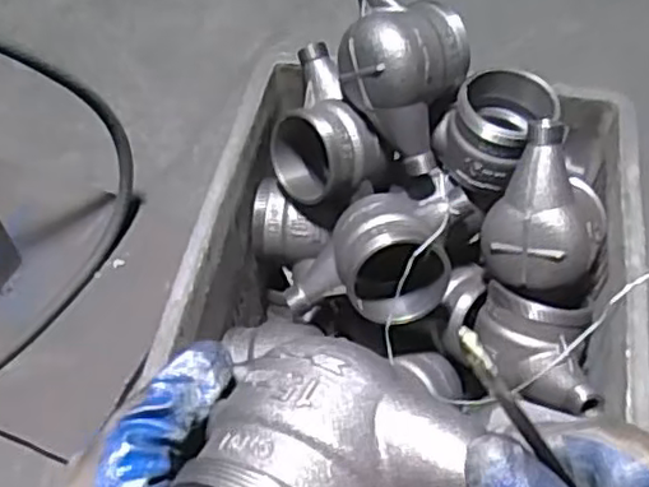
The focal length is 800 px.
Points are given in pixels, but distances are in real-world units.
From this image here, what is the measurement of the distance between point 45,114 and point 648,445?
94.9 cm

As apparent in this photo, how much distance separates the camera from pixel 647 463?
248 mm

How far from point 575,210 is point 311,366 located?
0.357 m

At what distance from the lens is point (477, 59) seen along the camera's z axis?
108.8 cm

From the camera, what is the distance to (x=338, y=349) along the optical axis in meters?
0.297

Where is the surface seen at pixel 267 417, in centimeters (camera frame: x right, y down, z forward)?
(-2.0, 6.0, 27.9)

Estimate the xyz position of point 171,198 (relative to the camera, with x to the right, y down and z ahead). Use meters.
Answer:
(-0.180, -0.053, 0.942)

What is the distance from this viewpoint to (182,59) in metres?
1.086

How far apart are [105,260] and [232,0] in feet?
1.547

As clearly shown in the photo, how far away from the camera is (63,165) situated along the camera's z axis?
38.29 inches

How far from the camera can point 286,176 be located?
67.4 cm

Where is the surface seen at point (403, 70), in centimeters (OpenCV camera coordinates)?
(5.8, -12.6, 58.9)

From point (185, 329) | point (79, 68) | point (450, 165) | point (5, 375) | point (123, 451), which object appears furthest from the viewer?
point (79, 68)

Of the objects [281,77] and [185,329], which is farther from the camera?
[281,77]

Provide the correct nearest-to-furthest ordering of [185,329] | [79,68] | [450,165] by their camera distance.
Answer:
[185,329] → [450,165] → [79,68]

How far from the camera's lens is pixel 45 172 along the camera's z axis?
95.7 cm

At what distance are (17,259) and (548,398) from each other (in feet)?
1.893

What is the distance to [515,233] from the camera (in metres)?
0.591

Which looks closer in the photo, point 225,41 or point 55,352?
point 55,352

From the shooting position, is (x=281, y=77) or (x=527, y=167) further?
(x=281, y=77)

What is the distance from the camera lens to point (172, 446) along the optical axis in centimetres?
31.4

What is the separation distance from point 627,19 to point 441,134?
61.5cm

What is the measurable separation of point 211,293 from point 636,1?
85.0 centimetres
